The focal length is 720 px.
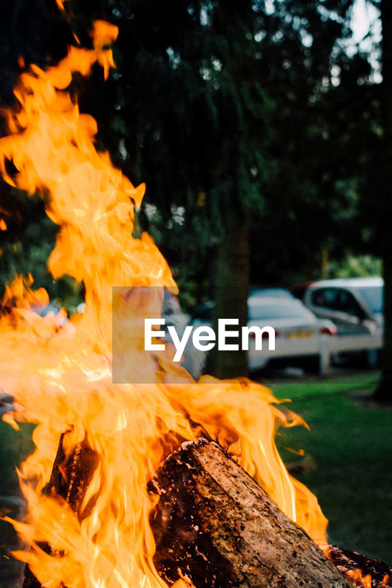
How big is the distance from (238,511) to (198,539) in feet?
0.45

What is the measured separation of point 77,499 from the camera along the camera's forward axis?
218 centimetres

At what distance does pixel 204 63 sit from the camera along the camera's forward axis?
17.8 ft

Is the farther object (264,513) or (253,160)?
(253,160)

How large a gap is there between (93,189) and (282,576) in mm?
1627

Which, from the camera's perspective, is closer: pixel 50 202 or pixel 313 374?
pixel 50 202

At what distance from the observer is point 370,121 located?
11389mm

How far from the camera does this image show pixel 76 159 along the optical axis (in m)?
2.93

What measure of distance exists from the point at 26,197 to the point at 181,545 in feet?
12.9

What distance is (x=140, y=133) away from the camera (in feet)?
17.6

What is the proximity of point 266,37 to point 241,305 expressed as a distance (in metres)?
3.83

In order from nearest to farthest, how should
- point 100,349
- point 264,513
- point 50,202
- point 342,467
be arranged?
1. point 264,513
2. point 100,349
3. point 50,202
4. point 342,467

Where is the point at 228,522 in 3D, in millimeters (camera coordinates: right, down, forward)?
(91, 642, 1996)

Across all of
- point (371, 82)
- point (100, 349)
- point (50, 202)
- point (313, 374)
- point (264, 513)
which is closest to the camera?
point (264, 513)

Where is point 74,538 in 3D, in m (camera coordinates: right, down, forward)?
(-0.37, 0.75, 2.17)

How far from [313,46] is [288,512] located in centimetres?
869

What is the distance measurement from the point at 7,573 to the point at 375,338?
1097 centimetres

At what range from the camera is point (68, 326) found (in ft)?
8.61

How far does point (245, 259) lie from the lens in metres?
8.38

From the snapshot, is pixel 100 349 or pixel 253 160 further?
pixel 253 160

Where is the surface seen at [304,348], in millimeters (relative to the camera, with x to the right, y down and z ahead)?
(2056, 1044, 13662)

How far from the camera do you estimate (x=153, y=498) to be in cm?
213

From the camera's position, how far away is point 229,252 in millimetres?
8351
